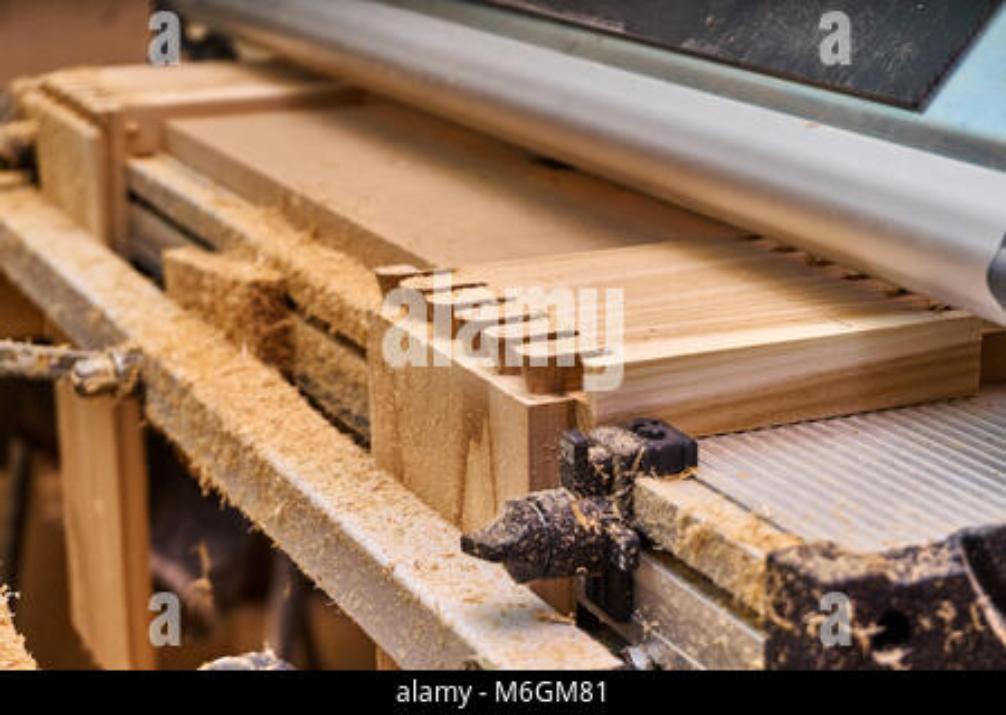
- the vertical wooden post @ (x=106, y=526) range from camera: 126.4 cm
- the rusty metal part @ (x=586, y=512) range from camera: 82.2 cm
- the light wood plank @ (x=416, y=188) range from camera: 110.9 cm
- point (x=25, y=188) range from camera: 137.5 cm
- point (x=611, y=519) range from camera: 82.6 cm
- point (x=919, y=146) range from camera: 88.0 cm
